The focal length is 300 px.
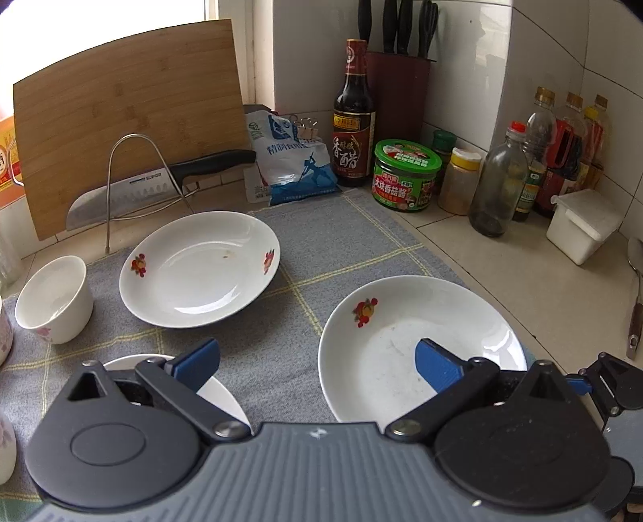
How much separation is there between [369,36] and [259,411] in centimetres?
53.3

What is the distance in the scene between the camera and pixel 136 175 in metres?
0.340

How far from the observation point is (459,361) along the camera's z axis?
9.8cm

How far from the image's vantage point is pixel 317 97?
47.3 centimetres

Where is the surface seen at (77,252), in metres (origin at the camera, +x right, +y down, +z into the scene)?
(-0.377, -0.027, 0.356)

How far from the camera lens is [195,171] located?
1.226 feet

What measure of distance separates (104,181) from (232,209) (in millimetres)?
201

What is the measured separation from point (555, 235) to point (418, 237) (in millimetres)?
261

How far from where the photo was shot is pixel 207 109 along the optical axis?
36.4 centimetres

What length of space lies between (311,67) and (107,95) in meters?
0.334

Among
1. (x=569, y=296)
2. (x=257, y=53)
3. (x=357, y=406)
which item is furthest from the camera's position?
(x=257, y=53)

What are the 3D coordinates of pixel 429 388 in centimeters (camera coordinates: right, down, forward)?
(9.2, 9.9, 22.4)

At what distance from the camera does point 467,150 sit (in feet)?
1.368

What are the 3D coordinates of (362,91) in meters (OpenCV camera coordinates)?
(0.066, -0.269, 0.390)

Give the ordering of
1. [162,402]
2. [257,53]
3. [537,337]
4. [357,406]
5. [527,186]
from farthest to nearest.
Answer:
1. [257,53]
2. [527,186]
3. [537,337]
4. [357,406]
5. [162,402]

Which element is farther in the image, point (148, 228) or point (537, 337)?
point (148, 228)

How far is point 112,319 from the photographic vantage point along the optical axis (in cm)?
26.9

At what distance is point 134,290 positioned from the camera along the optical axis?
27.6 cm

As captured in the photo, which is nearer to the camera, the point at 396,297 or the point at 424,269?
the point at 396,297

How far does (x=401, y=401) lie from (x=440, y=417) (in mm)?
171

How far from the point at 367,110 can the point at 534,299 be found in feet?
1.171

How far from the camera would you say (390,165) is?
39.3cm

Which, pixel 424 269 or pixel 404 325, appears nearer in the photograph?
pixel 404 325
